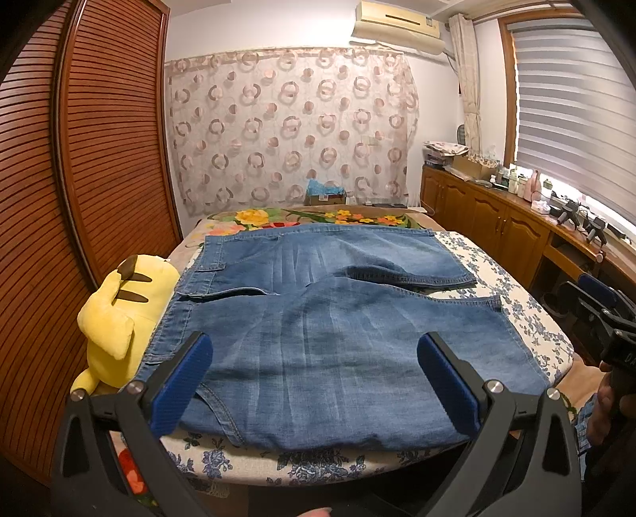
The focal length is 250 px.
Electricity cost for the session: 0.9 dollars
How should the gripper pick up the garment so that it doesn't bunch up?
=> Pinch an edge and lift slowly
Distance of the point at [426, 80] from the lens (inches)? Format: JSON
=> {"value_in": 65.7}
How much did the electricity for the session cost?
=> The electricity for the session cost 0.9 dollars.
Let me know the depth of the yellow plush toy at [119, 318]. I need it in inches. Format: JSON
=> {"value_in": 15.5}
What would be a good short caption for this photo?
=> Laundry laid out in a bedroom
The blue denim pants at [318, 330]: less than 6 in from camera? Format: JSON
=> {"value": false}
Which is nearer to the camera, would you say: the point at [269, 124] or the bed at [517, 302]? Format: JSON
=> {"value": "bed at [517, 302]"}
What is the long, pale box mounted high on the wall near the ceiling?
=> An air conditioner
